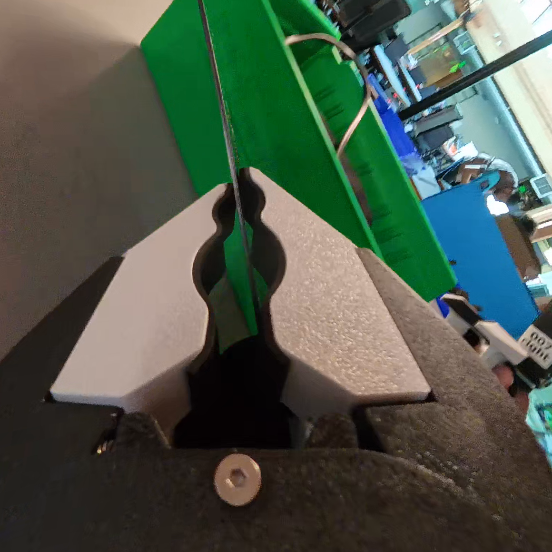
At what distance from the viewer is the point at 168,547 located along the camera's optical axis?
0.05 meters

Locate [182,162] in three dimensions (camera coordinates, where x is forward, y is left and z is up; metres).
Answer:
(0.256, 0.067, 0.082)

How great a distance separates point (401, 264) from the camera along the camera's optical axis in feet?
1.29

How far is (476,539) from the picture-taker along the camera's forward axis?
52 millimetres

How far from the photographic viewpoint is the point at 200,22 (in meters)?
0.22

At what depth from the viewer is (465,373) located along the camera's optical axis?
0.07 m

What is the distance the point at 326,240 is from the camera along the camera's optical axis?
0.10 m

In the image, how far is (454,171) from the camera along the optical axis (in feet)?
13.76

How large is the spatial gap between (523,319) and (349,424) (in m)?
1.02

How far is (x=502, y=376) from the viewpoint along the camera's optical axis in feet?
1.40

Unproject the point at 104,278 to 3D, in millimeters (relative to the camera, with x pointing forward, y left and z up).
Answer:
(85, 40, 0)

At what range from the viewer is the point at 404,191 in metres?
0.38

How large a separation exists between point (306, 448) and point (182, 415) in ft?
0.09

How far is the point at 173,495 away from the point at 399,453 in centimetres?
3.3

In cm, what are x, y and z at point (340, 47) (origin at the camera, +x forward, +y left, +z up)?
(36.5, -6.5, 23.2)
